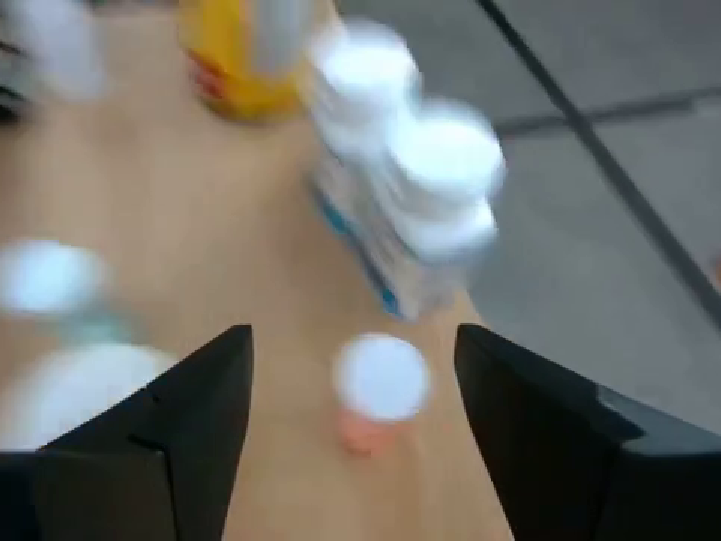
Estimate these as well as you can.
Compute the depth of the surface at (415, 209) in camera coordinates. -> Close to 7.0 inches.
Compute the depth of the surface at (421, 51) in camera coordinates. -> Close to 74.5 inches.
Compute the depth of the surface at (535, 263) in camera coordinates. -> Close to 54.8 inches.
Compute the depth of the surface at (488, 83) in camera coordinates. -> Close to 71.5 inches.
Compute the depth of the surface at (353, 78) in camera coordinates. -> Close to 7.7 inches.
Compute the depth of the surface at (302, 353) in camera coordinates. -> Close to 8.5 inches.
